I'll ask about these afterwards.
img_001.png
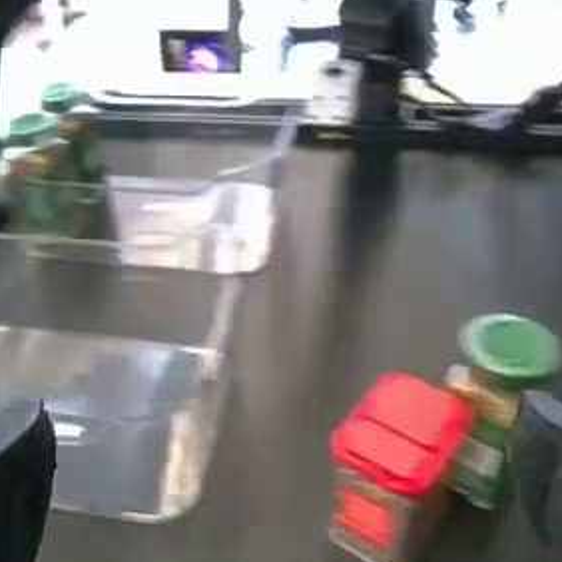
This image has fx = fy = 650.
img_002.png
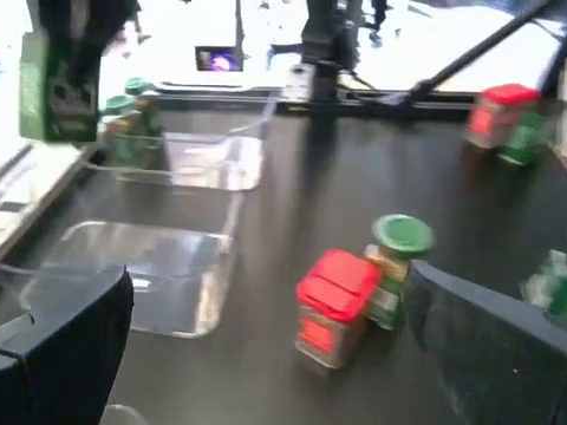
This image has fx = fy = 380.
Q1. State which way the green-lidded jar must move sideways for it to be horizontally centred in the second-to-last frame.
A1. left

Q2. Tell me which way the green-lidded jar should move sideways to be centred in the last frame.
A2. left

